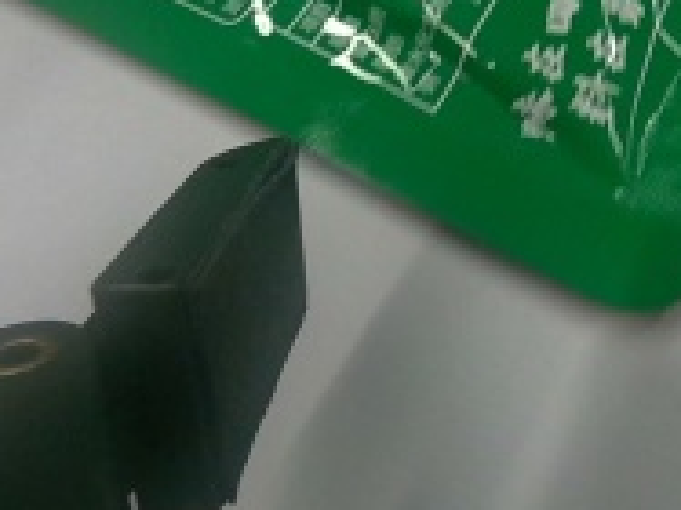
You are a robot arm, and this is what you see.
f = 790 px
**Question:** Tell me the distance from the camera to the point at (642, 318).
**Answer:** 11.6 cm.

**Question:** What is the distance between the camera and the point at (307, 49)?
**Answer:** 13.4 cm.

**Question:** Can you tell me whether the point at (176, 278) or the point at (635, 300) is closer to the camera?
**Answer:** The point at (176, 278).

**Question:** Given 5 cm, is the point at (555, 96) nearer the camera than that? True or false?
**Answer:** False.

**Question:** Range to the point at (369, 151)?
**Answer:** 12.5 cm.

